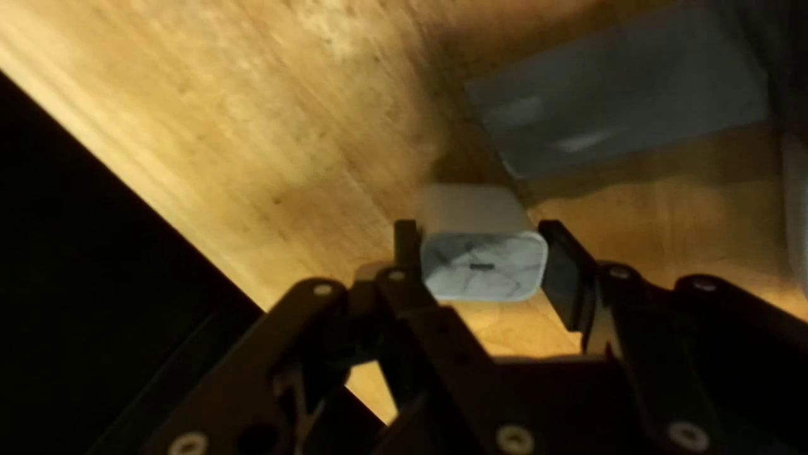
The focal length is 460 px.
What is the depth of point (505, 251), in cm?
14.4
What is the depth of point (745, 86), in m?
0.143
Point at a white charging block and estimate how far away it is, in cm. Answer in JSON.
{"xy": [483, 247], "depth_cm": 14.3}
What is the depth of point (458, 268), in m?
0.145
